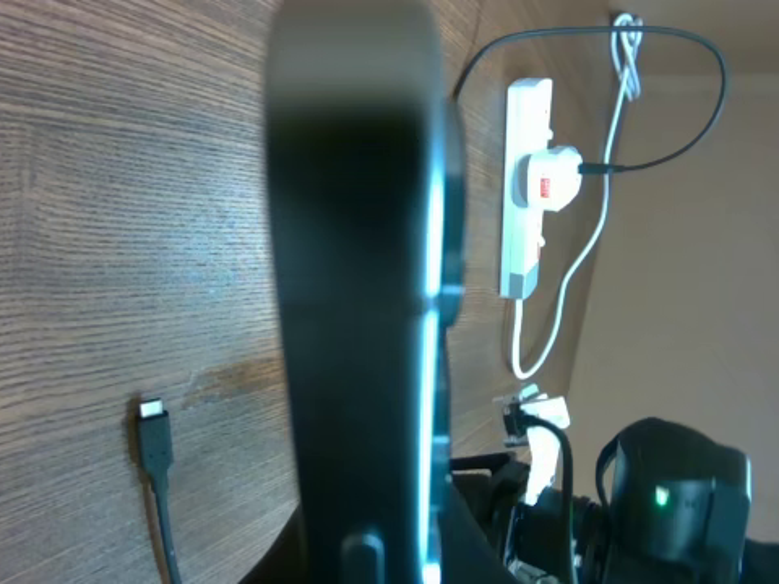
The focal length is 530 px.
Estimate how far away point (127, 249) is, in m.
0.186
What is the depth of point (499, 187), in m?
0.470
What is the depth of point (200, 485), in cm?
23.8
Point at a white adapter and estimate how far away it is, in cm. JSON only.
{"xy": [541, 169], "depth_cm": 44.6}
